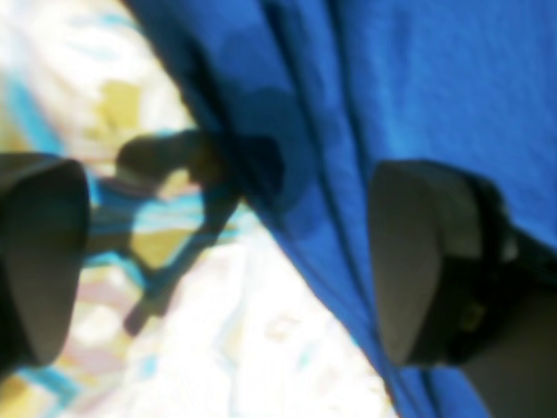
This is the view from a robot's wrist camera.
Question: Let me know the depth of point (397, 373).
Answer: 23.1 cm.

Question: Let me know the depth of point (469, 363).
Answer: 8.6 cm.

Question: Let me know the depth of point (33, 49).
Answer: 10.7 cm.

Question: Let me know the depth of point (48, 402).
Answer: 11.8 cm.

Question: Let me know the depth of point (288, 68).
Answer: 14.2 cm.

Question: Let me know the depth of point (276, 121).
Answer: 14.3 cm.

